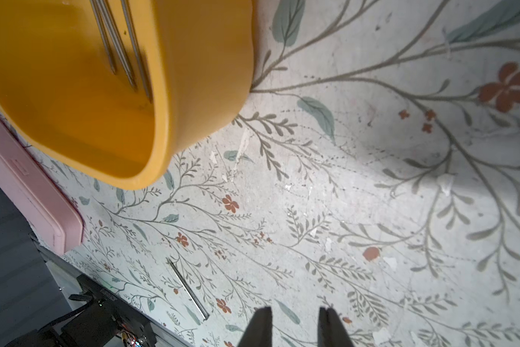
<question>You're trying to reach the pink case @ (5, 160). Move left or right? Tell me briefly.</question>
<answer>To line up with the pink case @ (5, 160), the gripper must shift left.</answer>
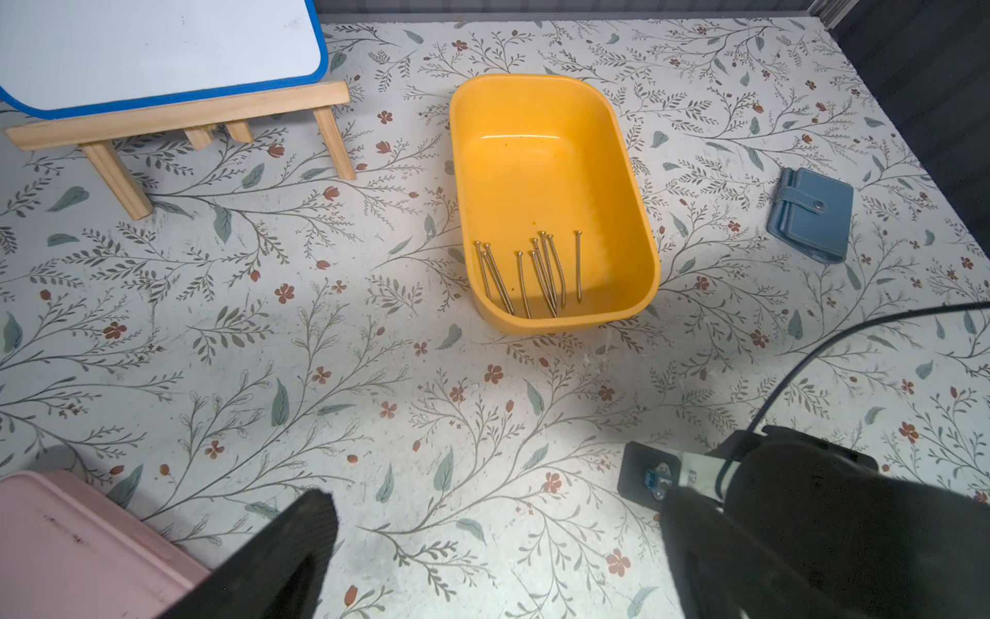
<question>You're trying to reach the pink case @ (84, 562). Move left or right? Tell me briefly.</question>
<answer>To line up with the pink case @ (84, 562), the gripper must shift left.</answer>
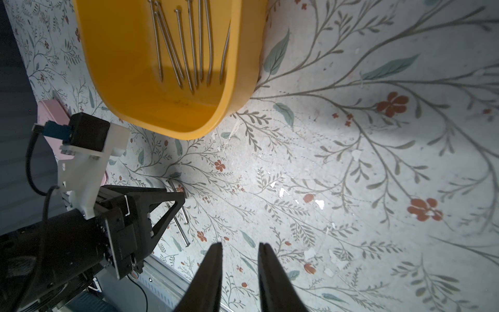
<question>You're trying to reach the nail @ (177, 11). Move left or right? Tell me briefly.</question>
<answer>To line up with the nail @ (177, 11), the gripper must shift left.</answer>
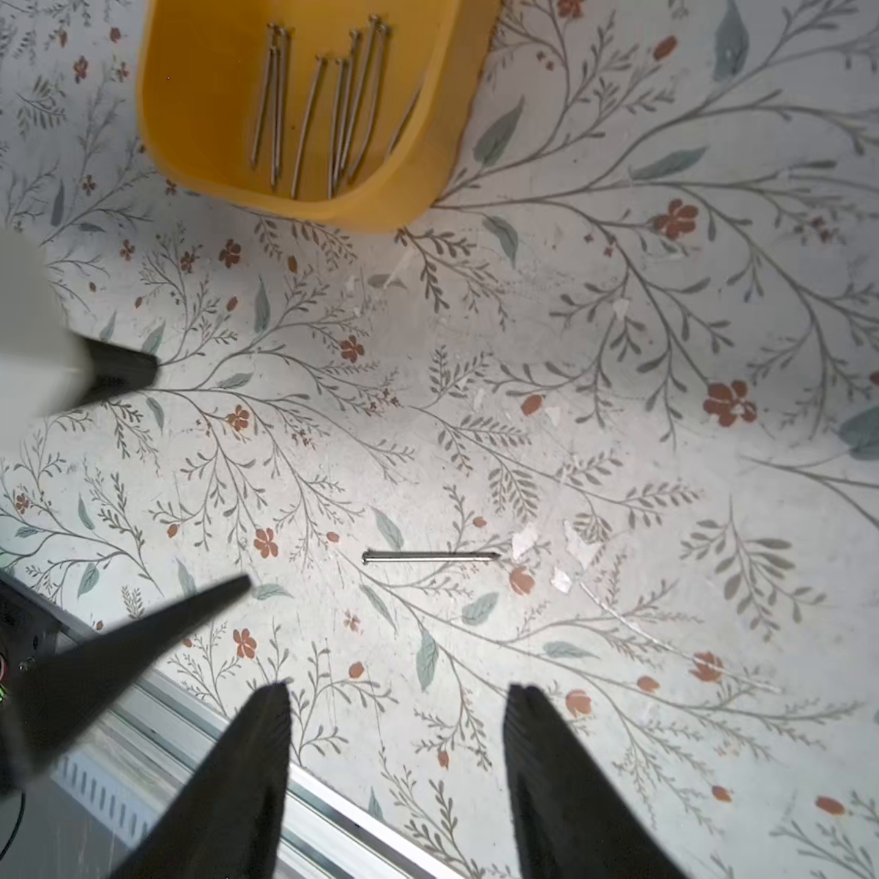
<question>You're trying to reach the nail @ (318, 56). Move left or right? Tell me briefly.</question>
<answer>To line up with the nail @ (318, 56), the gripper must shift left.</answer>
